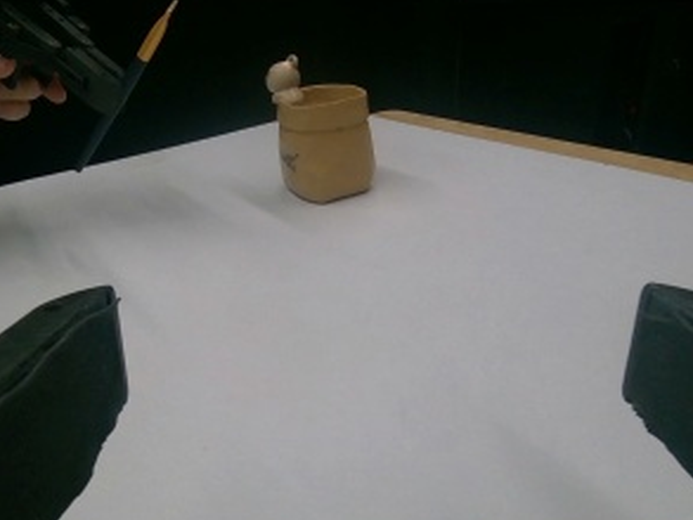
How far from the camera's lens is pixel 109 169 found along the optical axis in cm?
53.8

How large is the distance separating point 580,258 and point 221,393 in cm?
21.6

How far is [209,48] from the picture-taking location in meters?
0.821

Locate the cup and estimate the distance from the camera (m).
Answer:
(327,140), 0.387 m

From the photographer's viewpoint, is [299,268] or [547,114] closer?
[299,268]

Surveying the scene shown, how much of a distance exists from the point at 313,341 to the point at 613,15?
1.312 meters

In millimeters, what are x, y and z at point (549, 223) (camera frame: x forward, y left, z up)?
(349, -135, 24)

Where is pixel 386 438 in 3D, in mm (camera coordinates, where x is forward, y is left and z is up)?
(196, -15, -68)

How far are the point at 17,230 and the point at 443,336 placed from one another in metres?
0.359

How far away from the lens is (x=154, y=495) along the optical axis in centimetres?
17.9

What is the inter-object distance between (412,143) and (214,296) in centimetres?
31.3

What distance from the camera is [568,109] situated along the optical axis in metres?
1.337

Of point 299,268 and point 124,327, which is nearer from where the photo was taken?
point 124,327

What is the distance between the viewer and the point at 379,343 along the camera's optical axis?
0.813 feet

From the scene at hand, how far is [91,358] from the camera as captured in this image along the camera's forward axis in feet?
0.241

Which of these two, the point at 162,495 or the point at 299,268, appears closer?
the point at 162,495

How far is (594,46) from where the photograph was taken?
1.258 meters

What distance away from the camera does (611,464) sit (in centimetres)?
17.9
